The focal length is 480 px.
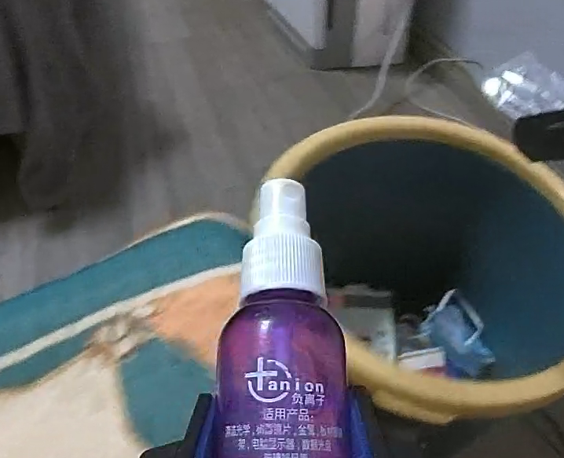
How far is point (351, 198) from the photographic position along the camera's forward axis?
40.7 centimetres

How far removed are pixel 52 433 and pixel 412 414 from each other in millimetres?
197

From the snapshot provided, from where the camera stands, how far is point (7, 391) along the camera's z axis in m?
0.244

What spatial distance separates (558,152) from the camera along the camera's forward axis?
0.506ft

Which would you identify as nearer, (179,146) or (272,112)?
(179,146)

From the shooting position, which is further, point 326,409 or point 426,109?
point 426,109

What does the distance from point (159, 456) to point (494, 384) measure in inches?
7.63

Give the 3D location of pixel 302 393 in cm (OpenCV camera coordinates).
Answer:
(0.4, 3.5, 9.8)

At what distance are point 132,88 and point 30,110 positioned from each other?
37.0cm

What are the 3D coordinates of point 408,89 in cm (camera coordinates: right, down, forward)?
(26.6, -30.0, 97.9)

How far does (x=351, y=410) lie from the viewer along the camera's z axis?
104mm

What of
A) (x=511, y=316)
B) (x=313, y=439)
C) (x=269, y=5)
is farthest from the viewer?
(x=269, y=5)

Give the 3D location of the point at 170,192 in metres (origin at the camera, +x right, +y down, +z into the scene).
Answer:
(-0.170, -0.057, 0.730)

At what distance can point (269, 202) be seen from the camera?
13.5 cm

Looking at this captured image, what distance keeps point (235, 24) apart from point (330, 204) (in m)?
1.002

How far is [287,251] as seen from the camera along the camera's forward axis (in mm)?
122

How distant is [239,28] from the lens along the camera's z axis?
3.942 feet

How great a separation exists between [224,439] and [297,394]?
0.019m

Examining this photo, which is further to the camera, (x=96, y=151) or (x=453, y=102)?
(x=453, y=102)

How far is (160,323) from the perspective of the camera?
27.7 cm

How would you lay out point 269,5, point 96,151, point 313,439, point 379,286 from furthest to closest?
point 269,5 → point 96,151 → point 379,286 → point 313,439

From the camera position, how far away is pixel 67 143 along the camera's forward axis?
2.406ft

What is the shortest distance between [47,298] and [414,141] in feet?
1.007
